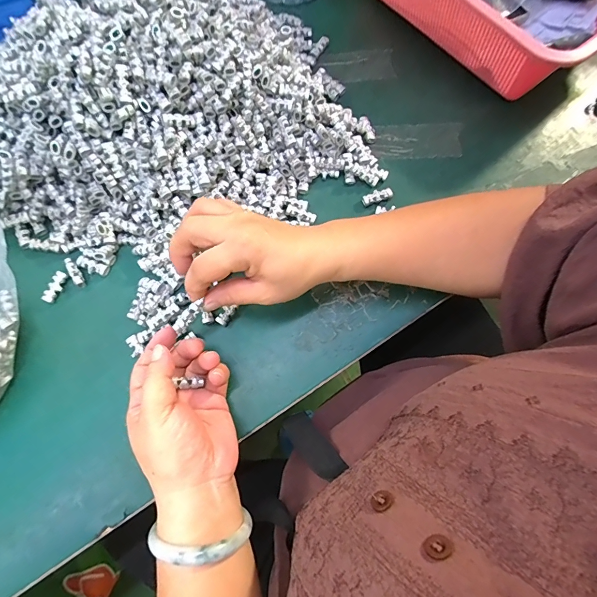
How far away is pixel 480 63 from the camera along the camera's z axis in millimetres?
384

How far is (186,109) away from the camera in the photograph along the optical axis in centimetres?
33.6

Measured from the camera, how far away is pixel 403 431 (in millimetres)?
239

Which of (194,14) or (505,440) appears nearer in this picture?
(505,440)

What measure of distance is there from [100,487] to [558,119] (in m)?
0.58

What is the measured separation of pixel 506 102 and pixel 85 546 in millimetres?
583

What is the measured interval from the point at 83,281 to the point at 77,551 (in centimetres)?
22.2

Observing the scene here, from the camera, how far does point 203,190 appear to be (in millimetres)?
346

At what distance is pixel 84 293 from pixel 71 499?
0.17 metres

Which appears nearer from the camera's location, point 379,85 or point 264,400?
point 264,400

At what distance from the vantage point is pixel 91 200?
0.34 meters

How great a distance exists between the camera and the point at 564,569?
150mm

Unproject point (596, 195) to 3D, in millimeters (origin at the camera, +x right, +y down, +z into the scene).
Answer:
(219, -76, 263)

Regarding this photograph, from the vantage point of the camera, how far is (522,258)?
0.874 ft

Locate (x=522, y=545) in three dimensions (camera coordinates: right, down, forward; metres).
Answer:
(0.101, 0.111, 0.161)

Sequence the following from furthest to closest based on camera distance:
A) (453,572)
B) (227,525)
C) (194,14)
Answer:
(194,14) → (227,525) → (453,572)

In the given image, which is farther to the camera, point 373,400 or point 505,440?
point 373,400

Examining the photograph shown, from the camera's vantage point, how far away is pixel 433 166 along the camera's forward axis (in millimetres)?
381

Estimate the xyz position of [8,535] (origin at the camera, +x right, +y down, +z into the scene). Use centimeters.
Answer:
(-22.7, 18.5, 28.0)

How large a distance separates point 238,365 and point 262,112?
0.24 meters

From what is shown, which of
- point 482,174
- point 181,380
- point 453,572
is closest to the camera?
point 453,572

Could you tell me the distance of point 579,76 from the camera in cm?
41.6

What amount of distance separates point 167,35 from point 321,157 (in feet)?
0.56
